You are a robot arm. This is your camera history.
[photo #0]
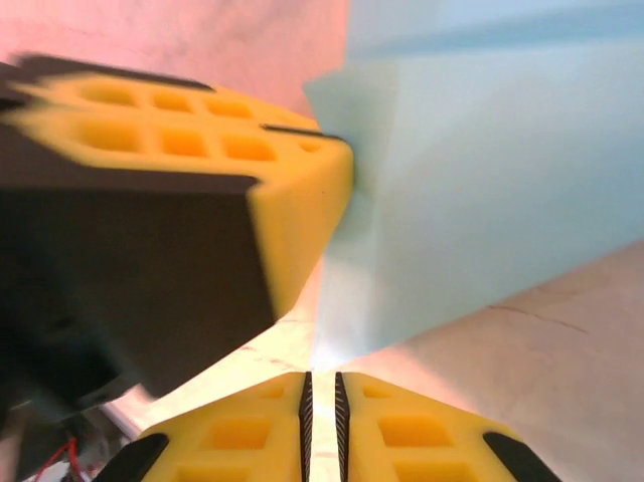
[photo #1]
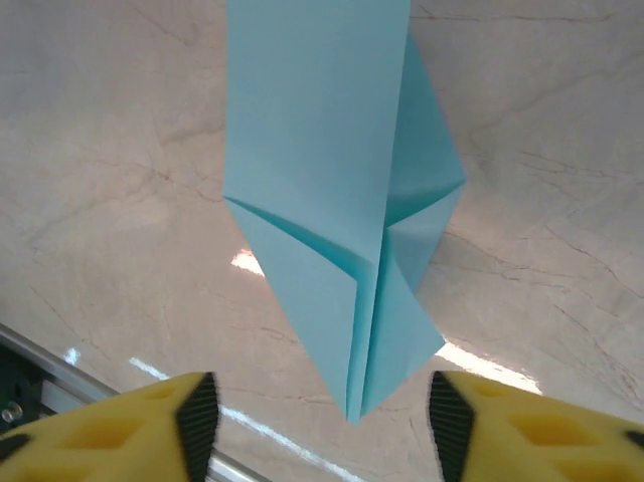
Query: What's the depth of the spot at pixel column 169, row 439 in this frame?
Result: In camera coordinates, the spot at pixel column 169, row 439 has a depth of 69mm.
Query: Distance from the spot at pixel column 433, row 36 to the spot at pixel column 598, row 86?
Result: The segment joining the spot at pixel column 598, row 86 and the spot at pixel column 433, row 36 has a length of 64mm.
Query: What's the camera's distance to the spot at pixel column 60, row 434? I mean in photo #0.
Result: Looking through the camera, the spot at pixel column 60, row 434 is about 313mm away.
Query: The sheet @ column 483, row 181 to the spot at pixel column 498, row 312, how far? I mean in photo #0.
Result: As the crow flies, the sheet @ column 483, row 181 to the spot at pixel column 498, row 312 is 29mm.
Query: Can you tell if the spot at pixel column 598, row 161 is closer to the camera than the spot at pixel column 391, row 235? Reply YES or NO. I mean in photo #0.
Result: YES.
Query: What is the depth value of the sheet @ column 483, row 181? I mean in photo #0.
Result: The distance between the lens and the sheet @ column 483, row 181 is 81mm.
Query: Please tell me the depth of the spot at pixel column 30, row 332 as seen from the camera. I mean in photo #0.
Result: Seen from the camera, the spot at pixel column 30, row 332 lies at a depth of 68mm.
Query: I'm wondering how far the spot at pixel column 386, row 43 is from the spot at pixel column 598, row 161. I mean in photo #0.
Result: The 3D distance between the spot at pixel column 598, row 161 and the spot at pixel column 386, row 43 comes to 50mm.
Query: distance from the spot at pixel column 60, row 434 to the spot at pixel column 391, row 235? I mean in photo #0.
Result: The distance of the spot at pixel column 60, row 434 from the spot at pixel column 391, row 235 is about 347mm.
